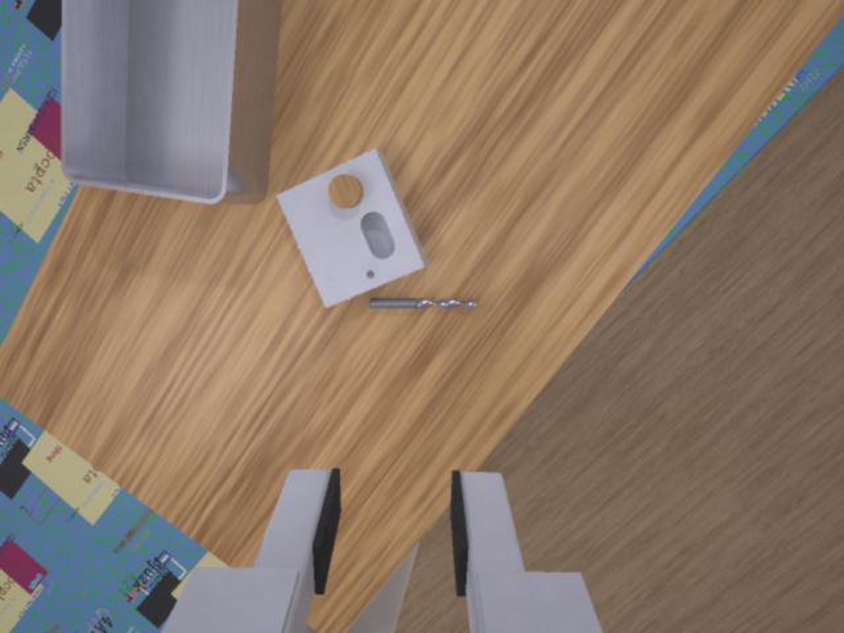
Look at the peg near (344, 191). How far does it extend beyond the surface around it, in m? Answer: 0.008
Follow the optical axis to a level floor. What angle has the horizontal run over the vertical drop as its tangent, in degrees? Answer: 14
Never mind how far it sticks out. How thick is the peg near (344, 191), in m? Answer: 0.023
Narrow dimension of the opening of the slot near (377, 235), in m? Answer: 0.018
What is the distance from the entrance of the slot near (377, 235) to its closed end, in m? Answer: 0.013
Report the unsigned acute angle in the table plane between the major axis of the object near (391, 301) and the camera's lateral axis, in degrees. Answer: 1
